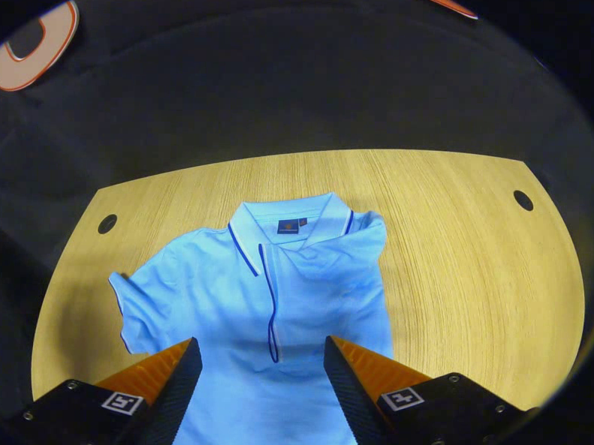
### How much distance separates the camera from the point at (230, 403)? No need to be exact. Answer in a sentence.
Relative to the camera, the point at (230, 403) sits at a depth of 0.17 meters.

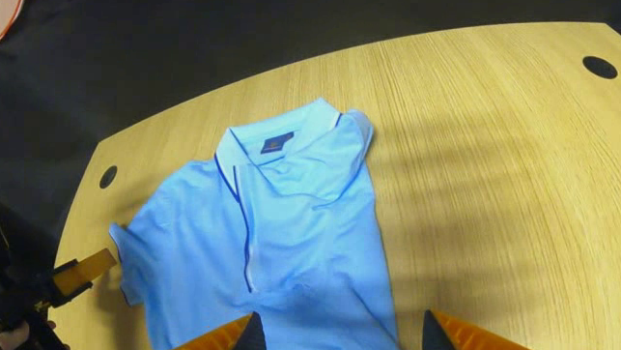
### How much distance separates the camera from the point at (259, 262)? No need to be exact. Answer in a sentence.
Relative to the camera, the point at (259, 262) sits at a depth of 0.27 meters.

